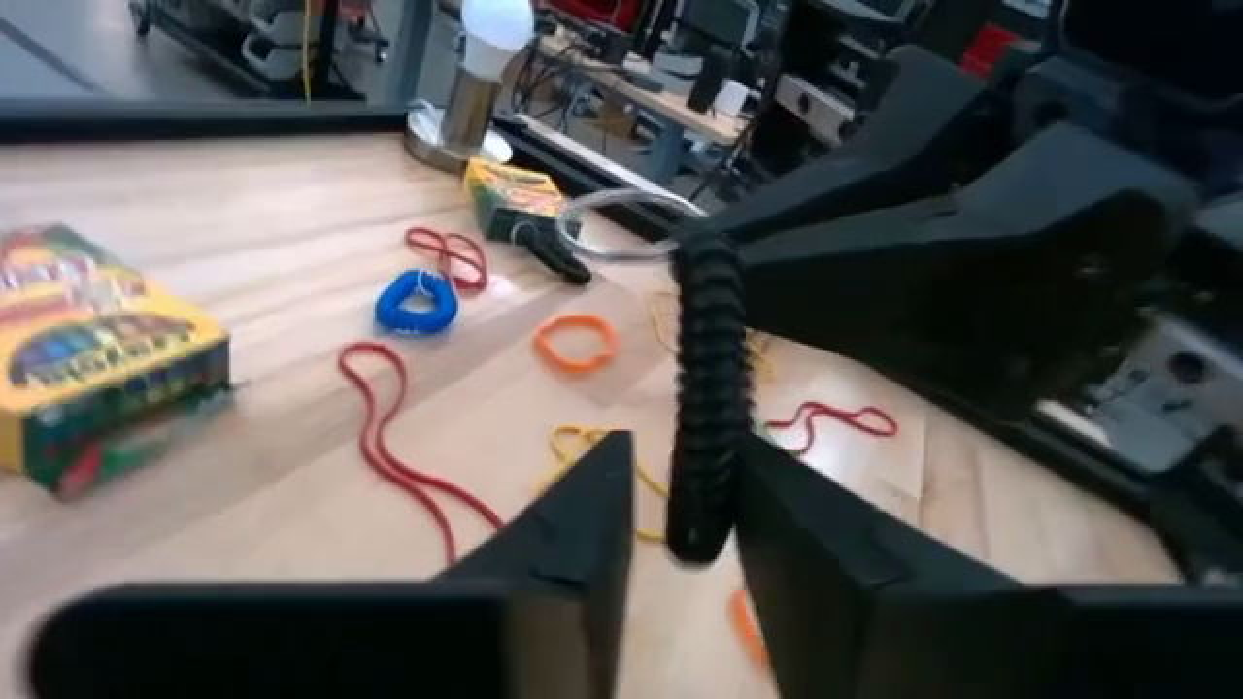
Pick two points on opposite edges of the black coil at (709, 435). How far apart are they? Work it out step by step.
Physical span ≈ 4.9 cm
Opposite edges: (706, 562), (714, 234)
Span in the image = sqrt((714 - 706)^2 + (562 - 234)^2) = 328 px
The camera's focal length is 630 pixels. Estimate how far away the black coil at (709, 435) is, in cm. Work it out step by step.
Distance = focal length * physical span / span in the image = 630 * 4.9 / 328 = 9.4 cm
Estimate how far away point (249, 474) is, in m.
0.230
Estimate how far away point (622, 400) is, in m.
0.361
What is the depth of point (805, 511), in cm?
7.4
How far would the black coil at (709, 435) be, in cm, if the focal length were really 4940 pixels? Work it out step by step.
Distance = focal length * physical span / span in the image = 4940 * 4.9 / 328 = 73.8 cm
